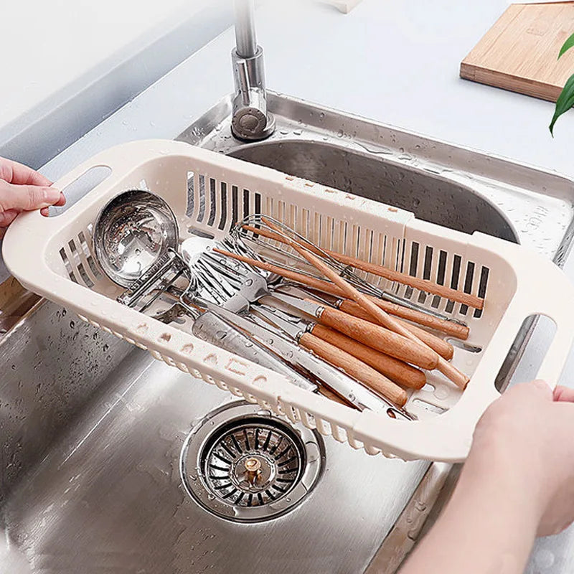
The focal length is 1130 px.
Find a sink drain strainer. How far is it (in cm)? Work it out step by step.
Pixel: (250, 463)
Opposite edges: (181, 461), (320, 466)
Apparent span = sqrt((320 - 181)^2 + (466 - 461)^2) = 139 px
True span ≈ 11.6 cm
Distance from the camera = focal length * true span / apparent span = 1130 * 11.6 / 139 = 94.3 cm
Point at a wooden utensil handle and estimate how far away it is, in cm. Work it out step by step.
Pixel: (340, 292)
Opposite edges: (215, 249), (467, 335)
Apparent span = sqrt((467 - 215)^2 + (335 - 249)^2) = 266 px
True span ≈ 20.7 cm
Distance from the camera = focal length * true span / apparent span = 1130 * 20.7 / 266 = 87.9 cm
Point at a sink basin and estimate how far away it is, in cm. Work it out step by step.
Pixel: (383, 183)
Opposite edges: (232, 153), (516, 234)
Apparent span = sqrt((516 - 232)^2 + (234 - 153)^2) = 295 px
True span ≈ 27.2 cm
Distance from the camera = focal length * true span / apparent span = 1130 * 27.2 / 295 = 104.2 cm
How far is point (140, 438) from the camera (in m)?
0.963
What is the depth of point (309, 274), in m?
0.920
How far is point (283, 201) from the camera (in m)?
0.907
